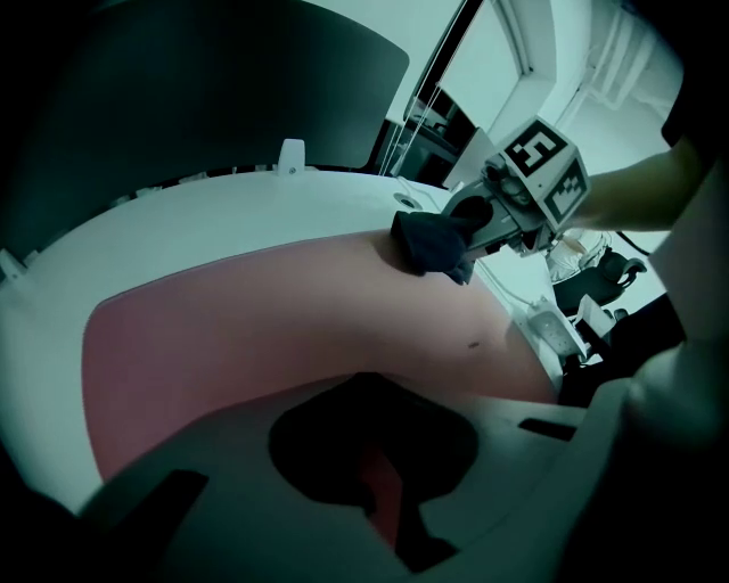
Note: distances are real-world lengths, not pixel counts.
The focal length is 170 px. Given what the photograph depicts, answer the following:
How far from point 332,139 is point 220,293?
286 millimetres

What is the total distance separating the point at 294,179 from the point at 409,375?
300 millimetres

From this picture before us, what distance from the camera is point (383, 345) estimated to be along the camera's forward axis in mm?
124

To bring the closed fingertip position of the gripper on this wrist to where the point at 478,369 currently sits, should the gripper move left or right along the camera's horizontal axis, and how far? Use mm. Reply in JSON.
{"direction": "right", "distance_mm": 101}

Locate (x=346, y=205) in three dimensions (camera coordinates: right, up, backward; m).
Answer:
(-0.026, 0.120, -0.230)

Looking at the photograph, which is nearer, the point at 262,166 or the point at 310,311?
the point at 310,311

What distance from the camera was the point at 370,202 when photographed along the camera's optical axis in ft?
0.868

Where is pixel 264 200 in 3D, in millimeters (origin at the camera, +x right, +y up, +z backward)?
(-122, 109, -180)

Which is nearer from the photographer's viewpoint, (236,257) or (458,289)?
(236,257)

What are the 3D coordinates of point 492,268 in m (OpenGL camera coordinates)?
(0.252, 0.043, -0.293)

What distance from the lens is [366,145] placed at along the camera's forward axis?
270 mm

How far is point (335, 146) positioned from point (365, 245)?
211mm

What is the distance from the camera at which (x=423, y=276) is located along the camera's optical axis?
192mm

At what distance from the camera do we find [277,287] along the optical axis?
0.400ft

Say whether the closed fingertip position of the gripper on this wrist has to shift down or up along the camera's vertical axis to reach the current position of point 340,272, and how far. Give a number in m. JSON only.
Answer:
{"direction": "up", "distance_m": 0.069}

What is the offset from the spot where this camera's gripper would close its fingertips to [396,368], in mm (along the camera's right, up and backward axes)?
(15, -3, -6)

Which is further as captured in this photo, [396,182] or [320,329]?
[396,182]

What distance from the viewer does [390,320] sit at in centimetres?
13.9

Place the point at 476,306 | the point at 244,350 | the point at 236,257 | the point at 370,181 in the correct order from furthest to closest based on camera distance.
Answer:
the point at 370,181
the point at 476,306
the point at 236,257
the point at 244,350

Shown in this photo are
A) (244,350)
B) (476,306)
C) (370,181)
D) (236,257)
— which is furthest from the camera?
(370,181)

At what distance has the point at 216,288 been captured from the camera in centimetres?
10.3

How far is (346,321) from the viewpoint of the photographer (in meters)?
0.126

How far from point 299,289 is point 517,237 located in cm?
22.7

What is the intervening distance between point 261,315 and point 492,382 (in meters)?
0.218

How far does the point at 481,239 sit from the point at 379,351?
0.156 metres

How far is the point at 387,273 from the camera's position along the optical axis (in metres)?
0.173

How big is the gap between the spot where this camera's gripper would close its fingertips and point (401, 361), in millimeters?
22
